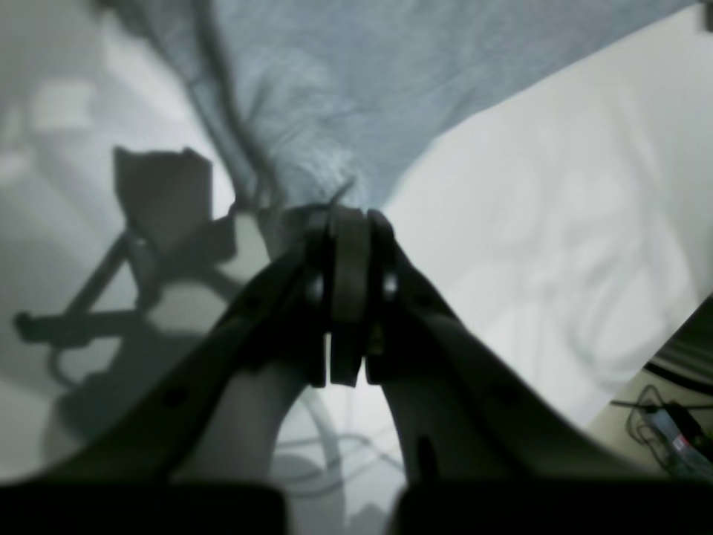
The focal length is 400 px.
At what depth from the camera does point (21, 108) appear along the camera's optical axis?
0.544ft

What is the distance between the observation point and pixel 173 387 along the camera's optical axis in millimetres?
65

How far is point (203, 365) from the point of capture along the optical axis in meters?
0.07

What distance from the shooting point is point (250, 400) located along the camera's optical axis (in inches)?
2.95

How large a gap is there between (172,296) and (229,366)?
156 millimetres

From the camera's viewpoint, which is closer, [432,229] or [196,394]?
[196,394]

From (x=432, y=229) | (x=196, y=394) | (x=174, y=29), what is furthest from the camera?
(x=432, y=229)

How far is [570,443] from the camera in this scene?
5.6cm

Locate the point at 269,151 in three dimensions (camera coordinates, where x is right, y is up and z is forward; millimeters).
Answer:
(-41, 56, 192)

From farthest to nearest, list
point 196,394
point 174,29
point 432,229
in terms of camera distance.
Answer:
point 432,229
point 174,29
point 196,394

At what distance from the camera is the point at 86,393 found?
204 mm

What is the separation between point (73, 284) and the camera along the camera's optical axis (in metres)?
0.19

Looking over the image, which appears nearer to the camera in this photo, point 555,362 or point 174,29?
point 174,29

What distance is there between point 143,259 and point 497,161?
209 millimetres

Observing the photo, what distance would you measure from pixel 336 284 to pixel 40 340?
6.98 inches

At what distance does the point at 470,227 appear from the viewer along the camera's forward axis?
9.97 inches

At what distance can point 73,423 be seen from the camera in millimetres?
205

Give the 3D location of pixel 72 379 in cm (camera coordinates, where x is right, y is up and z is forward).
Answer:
(-14.6, -5.7, 19.9)

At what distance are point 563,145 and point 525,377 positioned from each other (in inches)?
6.44

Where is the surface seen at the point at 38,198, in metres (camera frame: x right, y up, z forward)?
(-0.144, 0.031, 0.176)

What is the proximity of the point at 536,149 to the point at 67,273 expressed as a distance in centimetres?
27.2

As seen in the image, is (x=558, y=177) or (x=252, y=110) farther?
(x=558, y=177)

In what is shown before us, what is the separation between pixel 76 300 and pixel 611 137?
333mm
